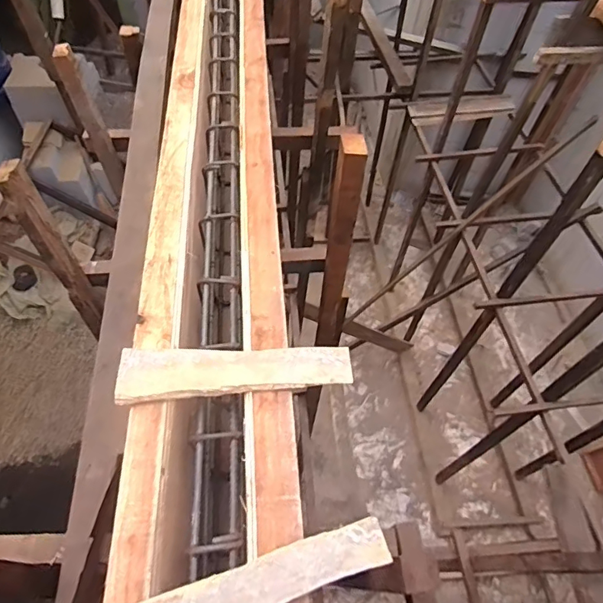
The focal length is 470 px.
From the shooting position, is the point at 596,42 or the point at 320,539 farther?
the point at 596,42

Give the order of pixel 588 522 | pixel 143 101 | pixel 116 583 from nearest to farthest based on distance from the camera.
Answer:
pixel 116 583, pixel 143 101, pixel 588 522

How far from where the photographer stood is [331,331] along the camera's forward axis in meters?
1.55

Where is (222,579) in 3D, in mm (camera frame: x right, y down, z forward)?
(-95, 320, 567)

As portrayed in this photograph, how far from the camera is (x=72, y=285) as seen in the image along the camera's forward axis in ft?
3.89

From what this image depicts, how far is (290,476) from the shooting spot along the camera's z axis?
0.65 m

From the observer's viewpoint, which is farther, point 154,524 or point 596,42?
point 596,42

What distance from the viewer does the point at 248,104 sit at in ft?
3.51

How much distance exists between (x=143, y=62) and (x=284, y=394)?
1.58m

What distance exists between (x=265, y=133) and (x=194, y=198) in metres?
0.22

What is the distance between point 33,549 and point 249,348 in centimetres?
62.5

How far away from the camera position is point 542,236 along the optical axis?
7.719 feet

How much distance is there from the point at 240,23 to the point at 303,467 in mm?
1697

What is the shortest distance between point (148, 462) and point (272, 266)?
367 millimetres

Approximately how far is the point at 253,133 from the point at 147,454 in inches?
27.30

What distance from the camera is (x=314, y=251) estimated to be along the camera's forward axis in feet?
4.47

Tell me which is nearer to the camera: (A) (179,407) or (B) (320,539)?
(B) (320,539)

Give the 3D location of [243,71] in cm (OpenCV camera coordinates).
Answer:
(-15.3, -59.5, 115.5)

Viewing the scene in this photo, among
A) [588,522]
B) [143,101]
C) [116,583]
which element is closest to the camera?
[116,583]

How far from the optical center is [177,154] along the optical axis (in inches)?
37.91

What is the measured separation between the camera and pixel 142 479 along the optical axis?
2.074ft

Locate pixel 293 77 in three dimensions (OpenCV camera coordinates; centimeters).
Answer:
(-4.1, -100.0, 200.7)

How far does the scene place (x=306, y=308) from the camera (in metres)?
2.48
